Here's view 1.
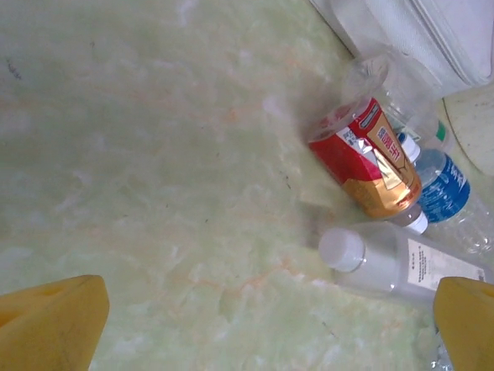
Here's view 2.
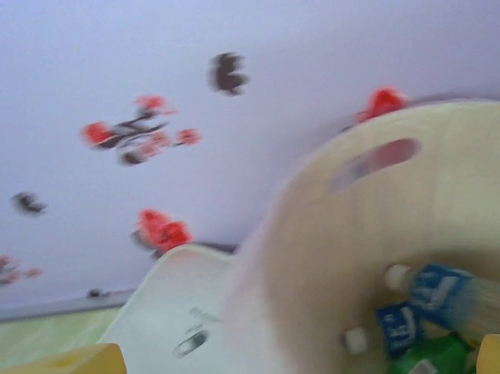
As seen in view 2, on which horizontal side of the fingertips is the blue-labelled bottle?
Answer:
right
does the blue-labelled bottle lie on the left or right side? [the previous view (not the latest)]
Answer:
right
